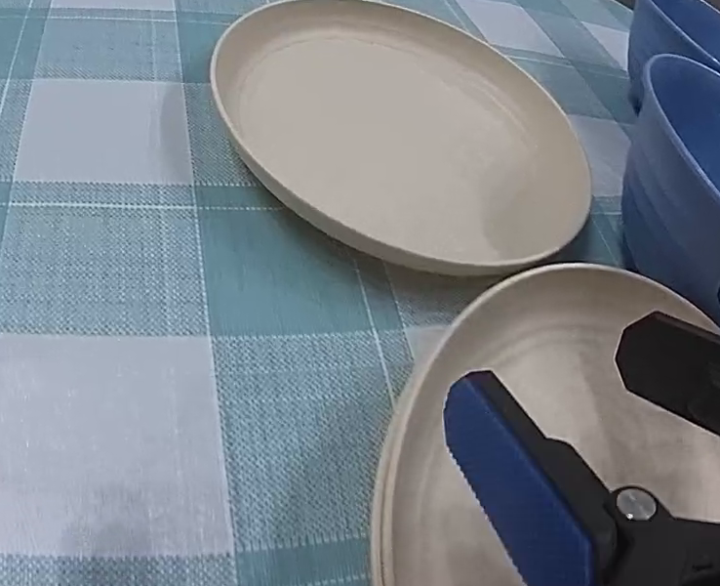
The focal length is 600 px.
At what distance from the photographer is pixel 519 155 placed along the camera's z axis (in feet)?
1.047

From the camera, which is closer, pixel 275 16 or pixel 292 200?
pixel 292 200

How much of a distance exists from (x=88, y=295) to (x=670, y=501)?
0.798 feet

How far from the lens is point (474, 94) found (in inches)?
13.37

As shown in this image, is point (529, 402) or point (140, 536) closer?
point (140, 536)

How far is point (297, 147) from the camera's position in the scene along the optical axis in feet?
0.880

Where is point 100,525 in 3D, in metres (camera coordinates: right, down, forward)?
(-0.071, 0.071, 0.155)

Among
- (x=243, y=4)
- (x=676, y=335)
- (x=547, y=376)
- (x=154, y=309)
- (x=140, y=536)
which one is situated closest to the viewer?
(x=676, y=335)

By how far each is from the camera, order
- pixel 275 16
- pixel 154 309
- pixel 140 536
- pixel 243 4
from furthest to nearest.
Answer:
pixel 243 4 > pixel 275 16 > pixel 154 309 > pixel 140 536

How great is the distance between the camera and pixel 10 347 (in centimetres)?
17.4

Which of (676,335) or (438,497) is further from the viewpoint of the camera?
(438,497)

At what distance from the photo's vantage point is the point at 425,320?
0.239 metres

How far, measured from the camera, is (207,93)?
0.279 metres

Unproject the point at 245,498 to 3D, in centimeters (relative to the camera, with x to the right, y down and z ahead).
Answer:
(-3.2, 6.4, 17.6)

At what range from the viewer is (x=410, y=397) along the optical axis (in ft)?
0.572

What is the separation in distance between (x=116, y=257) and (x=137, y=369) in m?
0.048

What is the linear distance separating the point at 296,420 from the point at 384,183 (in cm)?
12.5

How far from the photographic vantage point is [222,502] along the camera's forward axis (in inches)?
6.79

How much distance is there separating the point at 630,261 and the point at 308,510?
221 millimetres

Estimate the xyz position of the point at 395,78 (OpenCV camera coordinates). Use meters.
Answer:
(0.024, -0.120, 0.328)

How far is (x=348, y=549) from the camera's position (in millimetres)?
178

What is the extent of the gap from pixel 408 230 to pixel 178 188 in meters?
0.100

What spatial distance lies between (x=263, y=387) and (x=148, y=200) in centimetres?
9.2
